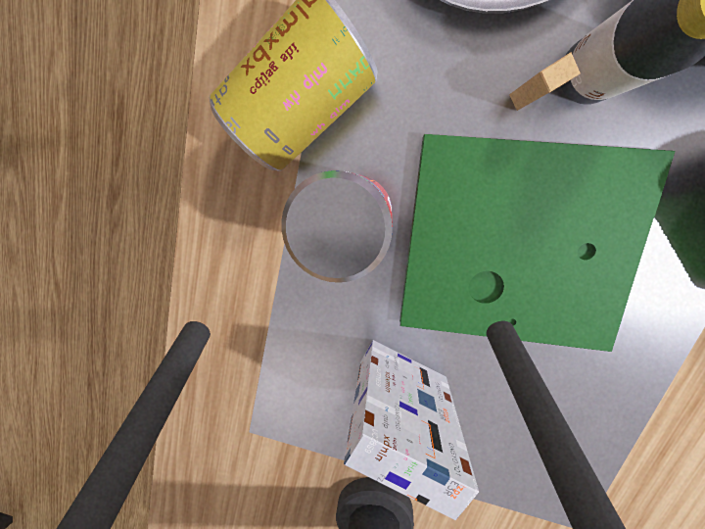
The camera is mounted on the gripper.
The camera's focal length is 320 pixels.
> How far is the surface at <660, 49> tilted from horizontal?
61 deg.
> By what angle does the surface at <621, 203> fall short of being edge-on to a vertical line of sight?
90 deg.
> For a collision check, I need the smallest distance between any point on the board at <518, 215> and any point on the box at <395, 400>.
32 millimetres.
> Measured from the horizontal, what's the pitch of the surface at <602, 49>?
90 deg.
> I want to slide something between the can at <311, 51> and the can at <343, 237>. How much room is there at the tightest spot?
32 millimetres.
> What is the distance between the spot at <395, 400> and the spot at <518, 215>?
185 millimetres.
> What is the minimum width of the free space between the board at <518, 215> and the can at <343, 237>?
20 millimetres.
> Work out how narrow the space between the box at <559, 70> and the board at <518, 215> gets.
24 millimetres.
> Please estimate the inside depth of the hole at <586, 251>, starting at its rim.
5 millimetres.
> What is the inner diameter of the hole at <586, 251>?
15 millimetres.
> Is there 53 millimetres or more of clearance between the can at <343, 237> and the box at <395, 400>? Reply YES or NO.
YES.
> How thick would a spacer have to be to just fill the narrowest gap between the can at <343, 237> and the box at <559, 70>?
125 millimetres.
